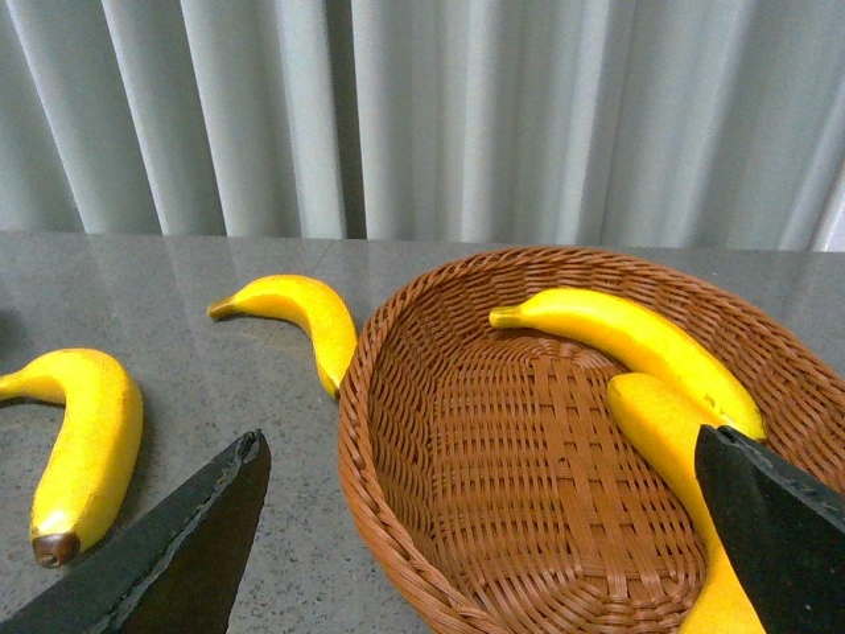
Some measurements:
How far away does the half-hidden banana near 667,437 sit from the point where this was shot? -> approximately 27 centimeters
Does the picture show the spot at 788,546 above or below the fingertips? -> below
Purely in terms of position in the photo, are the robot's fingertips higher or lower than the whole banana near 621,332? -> lower
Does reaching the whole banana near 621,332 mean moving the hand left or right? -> right
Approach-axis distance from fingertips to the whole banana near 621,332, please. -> approximately 23 centimeters
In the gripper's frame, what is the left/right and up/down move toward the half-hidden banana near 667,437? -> 12 centimeters right / 12 centimeters down
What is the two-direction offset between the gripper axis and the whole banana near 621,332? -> 13 centimeters right / 12 centimeters down
